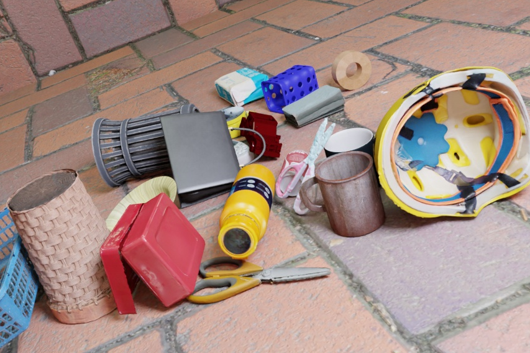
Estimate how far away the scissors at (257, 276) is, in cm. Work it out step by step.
Edges: (188, 300), (326, 268)
Actual size across the view ≈ 20.9 cm
Size in pixels = √((326 - 188)² + (300 - 268)²) = 142 px
Focal length ≈ 570 px
Distance from the camera = focal length × actual size / size in pixels = 570 × 20.9 / 142 = 83.9 cm
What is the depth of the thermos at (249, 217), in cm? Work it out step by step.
Edges: (264, 166), (230, 256)
Actual size across the view ≈ 16.0 cm
Size in pixels = √((264 - 230)² + (256 - 166)²) = 96 px
Distance from the camera = focal length × actual size / size in pixels = 570 × 16.0 / 96 = 95.0 cm
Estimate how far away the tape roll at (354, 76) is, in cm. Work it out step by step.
Edges: (331, 70), (371, 70)
Actual size across the view ≈ 9.8 cm
Size in pixels = 371 - 331 = 40 px
Distance from the camera = focal length × actual size / size in pixels = 570 × 9.8 / 40 = 139.7 cm
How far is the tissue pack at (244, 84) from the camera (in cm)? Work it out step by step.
Edges: (218, 95), (268, 76)
Actual size across the view ≈ 14.9 cm
Size in pixels = √((268 - 218)² + (95 - 76)²) = 53 px
Distance from the camera = focal length × actual size / size in pixels = 570 × 14.9 / 53 = 160.2 cm
